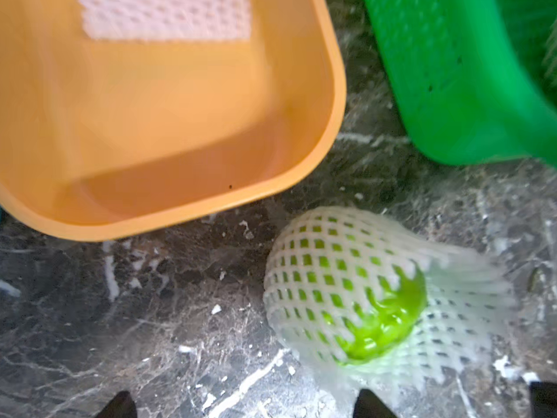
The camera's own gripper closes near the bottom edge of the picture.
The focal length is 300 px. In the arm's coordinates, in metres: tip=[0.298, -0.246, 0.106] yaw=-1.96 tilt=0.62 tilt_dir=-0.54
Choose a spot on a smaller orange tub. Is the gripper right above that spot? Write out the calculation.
Smaller orange tub: at (333, 117)
Going straight down, the gripper lands at: (226, 346)
Gap right in the image ≈ 0.044 m
Gap up in the image ≈ 0.104 m
Image right, in the arm's axes = (cos(yaw), sin(yaw)) = (cos(-1.96), sin(-1.96)) = (-0.379, -0.925)
Image up, in the arm's axes = (-sin(yaw), cos(yaw)) = (0.925, -0.379)
Move = gap right × image right + gap up × image up = 0.044 × (-0.379, -0.925) + 0.104 × (0.925, -0.379) = (0.080, -0.080) m
Target = tip + move = (0.298, -0.246) + (0.080, -0.080) = (0.378, -0.326) m
Length of the move = √(0.080² + (-0.080)²) = 0.113 m
Lined up (within 0.02 m)? 0.113 ≥ 0.02, so no
